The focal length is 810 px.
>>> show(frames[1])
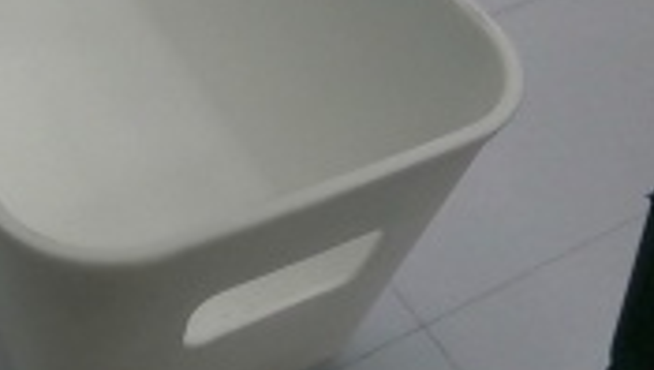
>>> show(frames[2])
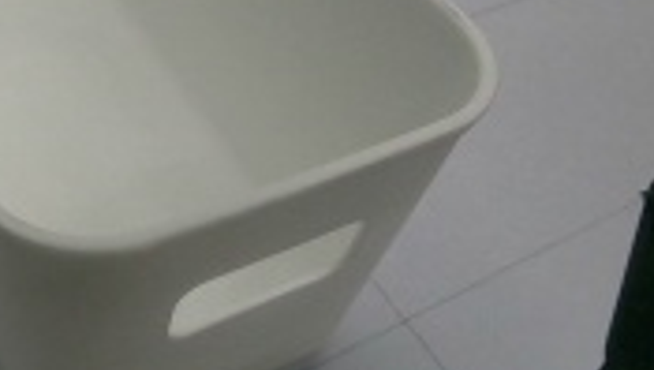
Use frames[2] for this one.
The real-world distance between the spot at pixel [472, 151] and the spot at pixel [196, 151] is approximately 3.6 inches.
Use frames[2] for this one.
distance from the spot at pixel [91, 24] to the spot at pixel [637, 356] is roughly 8.9 inches
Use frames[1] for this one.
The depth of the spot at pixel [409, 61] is 6.9 inches.
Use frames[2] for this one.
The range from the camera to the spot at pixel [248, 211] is 4.8 inches.
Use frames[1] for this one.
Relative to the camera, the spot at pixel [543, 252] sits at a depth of 10.0 inches.
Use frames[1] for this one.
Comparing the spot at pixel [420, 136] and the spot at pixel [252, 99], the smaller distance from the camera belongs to the spot at pixel [420, 136].
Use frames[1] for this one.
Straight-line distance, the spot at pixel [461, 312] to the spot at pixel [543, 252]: 1.4 inches.
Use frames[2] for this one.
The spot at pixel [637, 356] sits 3.7 inches from the camera.
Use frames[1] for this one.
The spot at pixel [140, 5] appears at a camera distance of 10.9 inches.
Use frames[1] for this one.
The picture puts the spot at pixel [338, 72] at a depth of 7.7 inches.
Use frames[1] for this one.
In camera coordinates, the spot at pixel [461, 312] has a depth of 9.2 inches.
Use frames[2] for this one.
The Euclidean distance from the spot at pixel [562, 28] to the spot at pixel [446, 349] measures 6.1 inches.
